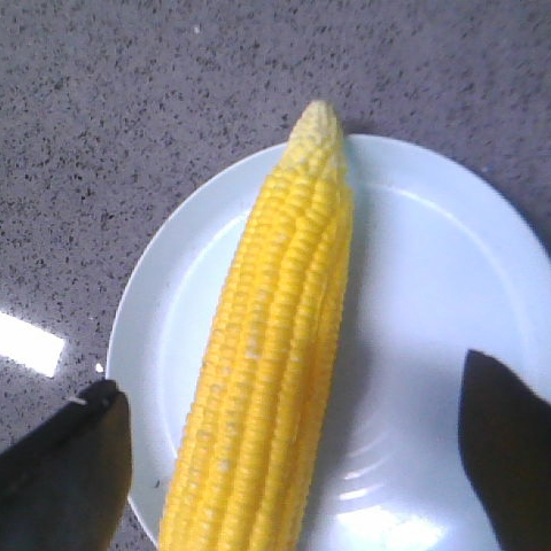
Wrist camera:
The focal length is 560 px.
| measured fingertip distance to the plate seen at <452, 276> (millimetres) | 119 |
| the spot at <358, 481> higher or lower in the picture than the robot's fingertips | lower |
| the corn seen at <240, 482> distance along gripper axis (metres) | 0.047 |
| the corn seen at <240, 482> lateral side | left |
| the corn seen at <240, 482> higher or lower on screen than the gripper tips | lower |
